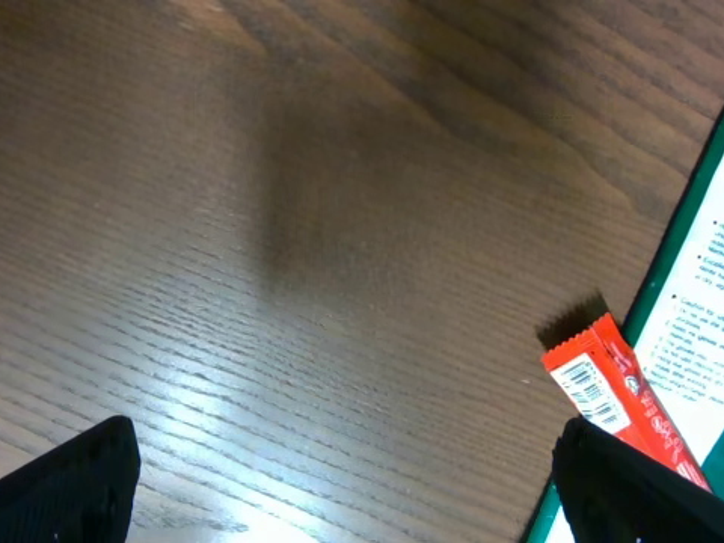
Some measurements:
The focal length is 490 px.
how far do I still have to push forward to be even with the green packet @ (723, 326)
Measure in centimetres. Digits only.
9.5
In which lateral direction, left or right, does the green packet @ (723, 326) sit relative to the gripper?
right
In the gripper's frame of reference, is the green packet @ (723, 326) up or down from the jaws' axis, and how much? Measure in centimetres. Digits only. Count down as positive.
3.3
